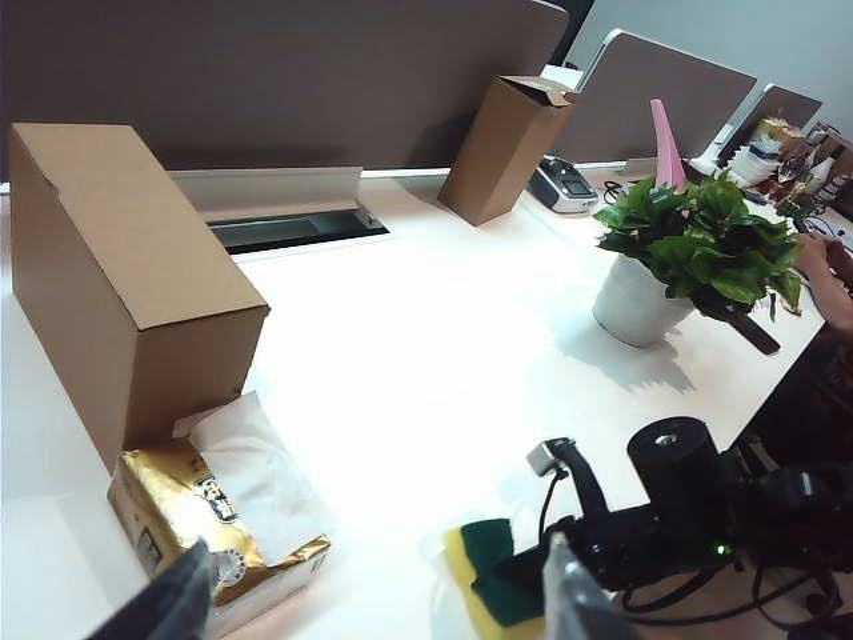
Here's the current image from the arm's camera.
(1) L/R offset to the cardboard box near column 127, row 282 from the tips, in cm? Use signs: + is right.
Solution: -19
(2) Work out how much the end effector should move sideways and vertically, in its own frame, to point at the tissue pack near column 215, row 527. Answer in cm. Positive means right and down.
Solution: [-14, 24]
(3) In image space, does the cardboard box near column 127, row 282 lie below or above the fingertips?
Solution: above
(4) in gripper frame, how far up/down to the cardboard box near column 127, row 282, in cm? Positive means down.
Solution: 9
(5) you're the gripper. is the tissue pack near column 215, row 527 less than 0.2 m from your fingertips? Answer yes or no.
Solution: no
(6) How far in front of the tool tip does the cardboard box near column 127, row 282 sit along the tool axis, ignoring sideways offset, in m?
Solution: 0.29
